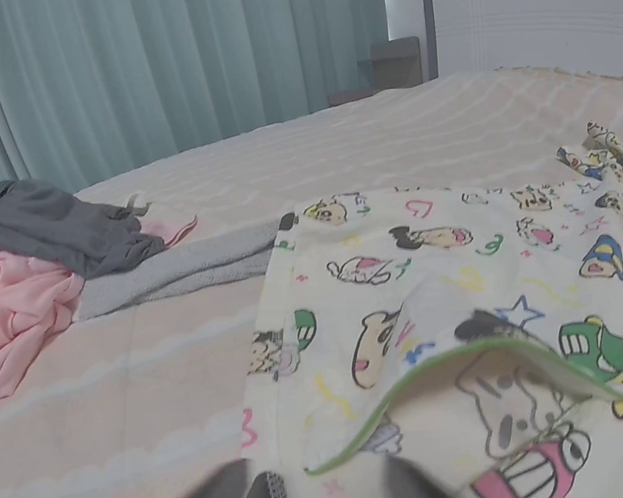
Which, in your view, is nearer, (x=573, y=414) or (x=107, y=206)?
(x=573, y=414)

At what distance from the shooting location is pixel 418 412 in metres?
0.109

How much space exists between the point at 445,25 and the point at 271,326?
1.481 metres

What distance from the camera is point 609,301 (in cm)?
12.7

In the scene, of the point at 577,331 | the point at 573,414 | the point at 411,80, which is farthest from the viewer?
the point at 411,80

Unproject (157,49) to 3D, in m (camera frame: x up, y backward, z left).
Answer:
(0.774, -1.070, 0.576)

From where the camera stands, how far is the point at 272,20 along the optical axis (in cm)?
121.1

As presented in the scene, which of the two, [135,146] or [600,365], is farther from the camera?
[135,146]

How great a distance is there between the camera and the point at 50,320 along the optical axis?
22.3 centimetres

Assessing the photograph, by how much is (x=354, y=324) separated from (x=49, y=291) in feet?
0.828

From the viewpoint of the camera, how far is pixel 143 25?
39.82 inches

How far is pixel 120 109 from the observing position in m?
1.096

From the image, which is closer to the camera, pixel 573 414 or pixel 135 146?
pixel 573 414

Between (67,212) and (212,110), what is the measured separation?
1105 mm

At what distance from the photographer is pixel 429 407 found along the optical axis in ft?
0.360

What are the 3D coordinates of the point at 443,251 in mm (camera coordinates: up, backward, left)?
(0, -210, -89)

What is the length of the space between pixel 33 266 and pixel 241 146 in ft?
2.111

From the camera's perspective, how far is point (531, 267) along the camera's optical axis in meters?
0.163

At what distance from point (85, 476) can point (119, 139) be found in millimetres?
1323

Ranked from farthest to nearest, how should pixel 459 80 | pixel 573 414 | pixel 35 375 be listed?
pixel 459 80 > pixel 35 375 > pixel 573 414

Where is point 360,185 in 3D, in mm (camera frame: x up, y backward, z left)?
(74, -373, -56)

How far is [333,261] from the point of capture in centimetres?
23.1

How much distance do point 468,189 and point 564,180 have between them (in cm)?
14.1
